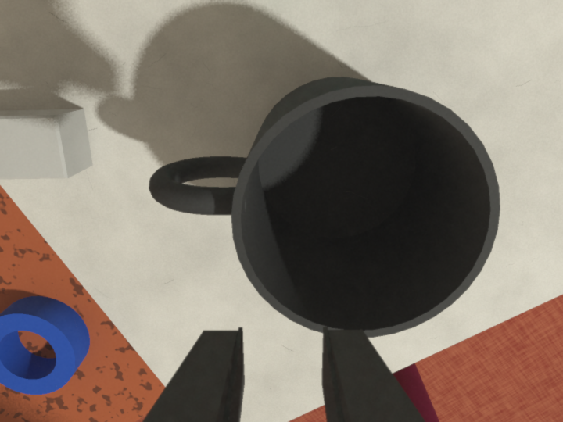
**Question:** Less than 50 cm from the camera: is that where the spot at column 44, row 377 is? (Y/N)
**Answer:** Y

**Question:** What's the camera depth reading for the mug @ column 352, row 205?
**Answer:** It's roughly 22.9 cm from the lens.

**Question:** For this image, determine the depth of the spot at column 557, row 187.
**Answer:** 22.8 cm or so.

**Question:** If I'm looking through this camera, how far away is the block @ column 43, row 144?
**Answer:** Close to 19.5 cm.

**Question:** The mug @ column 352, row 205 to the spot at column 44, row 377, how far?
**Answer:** Somewhere around 19.6 cm.

